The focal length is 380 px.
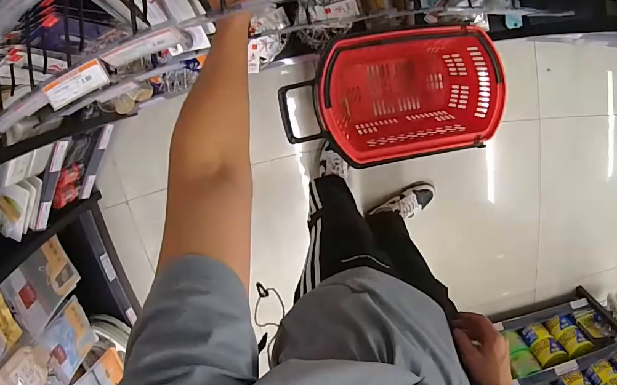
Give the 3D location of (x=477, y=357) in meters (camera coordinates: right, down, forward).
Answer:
(0.227, 0.226, 0.445)

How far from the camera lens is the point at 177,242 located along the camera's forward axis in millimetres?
254

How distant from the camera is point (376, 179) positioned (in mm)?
1332

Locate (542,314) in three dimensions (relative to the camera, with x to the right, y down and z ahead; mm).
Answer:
(988, 504, 1328)

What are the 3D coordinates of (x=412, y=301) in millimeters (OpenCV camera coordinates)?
(139, 146, 480)

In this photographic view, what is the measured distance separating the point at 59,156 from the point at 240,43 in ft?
2.371

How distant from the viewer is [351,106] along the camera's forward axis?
1183 millimetres

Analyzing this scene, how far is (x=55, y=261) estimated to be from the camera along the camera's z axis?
3.321 ft

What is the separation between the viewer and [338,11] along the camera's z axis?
91.5cm

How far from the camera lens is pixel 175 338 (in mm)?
179

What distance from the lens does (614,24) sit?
487 millimetres

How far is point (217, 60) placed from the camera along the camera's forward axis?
1.217 feet

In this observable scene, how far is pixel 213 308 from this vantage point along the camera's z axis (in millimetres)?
203
